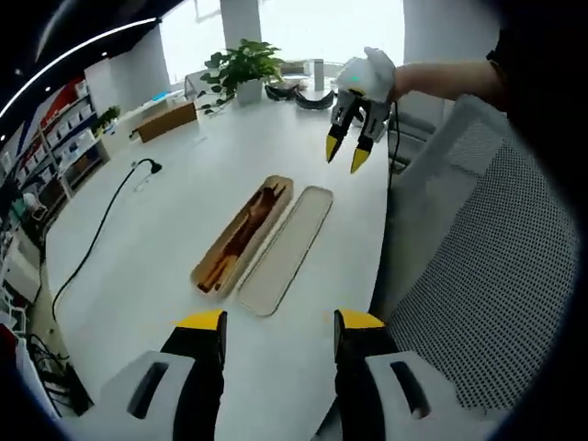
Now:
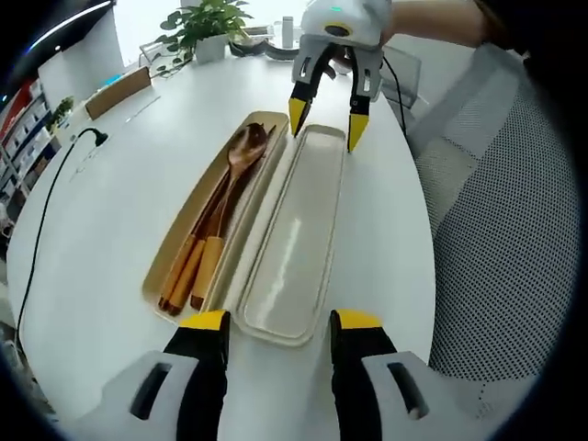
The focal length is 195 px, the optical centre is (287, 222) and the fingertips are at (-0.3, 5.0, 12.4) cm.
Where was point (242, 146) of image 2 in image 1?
[257, 204]
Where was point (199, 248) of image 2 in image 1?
[225, 260]
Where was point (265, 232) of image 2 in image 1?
[261, 256]
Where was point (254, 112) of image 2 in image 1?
[272, 174]
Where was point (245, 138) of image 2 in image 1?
[260, 199]
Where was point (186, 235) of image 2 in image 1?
[220, 251]
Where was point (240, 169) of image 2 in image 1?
[254, 218]
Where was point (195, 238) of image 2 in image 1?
[223, 255]
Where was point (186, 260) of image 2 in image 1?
[217, 265]
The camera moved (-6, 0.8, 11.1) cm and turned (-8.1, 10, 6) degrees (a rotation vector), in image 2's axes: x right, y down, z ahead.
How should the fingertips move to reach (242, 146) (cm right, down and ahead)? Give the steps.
Match in image 1: (257, 204)
Lens distortion: too large to triangulate
Depth by eye ~ 17.5 cm
Right of the camera ~ -4.4 cm
Down from the camera ~ -7.3 cm
Offset = (right, down, depth) - fingertips = (-4.4, -7.3, 17.5) - (-0.3, 5.0, 12.4) = (-4.1, -12.3, 5.1) cm
Between the fingers? no
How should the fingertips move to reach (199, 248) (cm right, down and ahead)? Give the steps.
Match in image 1: (225, 260)
Lens distortion: small
With the camera's turn undone = (225, 260) rotated by (8.1, -10, -6) degrees = (190, 242)
Shift in x = 190 - 199 = -9 px, too small to triangulate
Depth by eye ~ 13.5 cm
Right of the camera ~ -6.6 cm
Down from the camera ~ 2.0 cm
Offset = (right, down, depth) - fingertips = (-6.6, 2.0, 13.5) - (-0.3, 5.0, 12.4) = (-6.3, -3.0, 1.1) cm
Between the fingers? no
